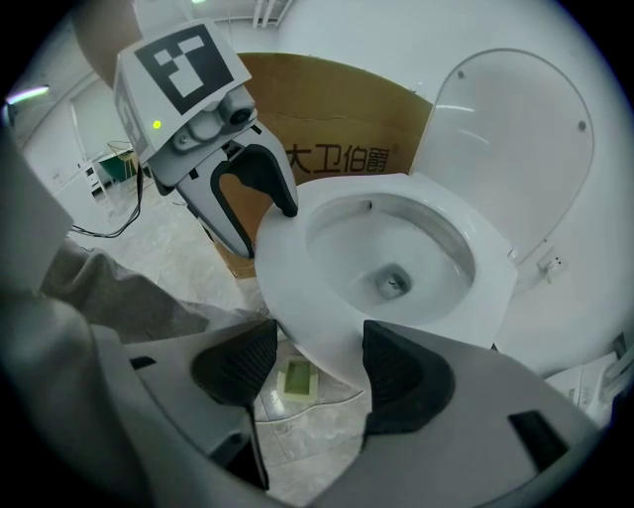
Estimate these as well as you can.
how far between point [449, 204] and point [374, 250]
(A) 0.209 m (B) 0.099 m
A
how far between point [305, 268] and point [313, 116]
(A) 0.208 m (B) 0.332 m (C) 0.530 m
B
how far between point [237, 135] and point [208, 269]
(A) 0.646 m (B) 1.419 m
A
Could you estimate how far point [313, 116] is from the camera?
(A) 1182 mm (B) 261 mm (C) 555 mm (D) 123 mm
B
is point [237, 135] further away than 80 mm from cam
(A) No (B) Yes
B
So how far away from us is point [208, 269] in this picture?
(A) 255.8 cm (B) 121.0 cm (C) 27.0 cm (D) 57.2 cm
D
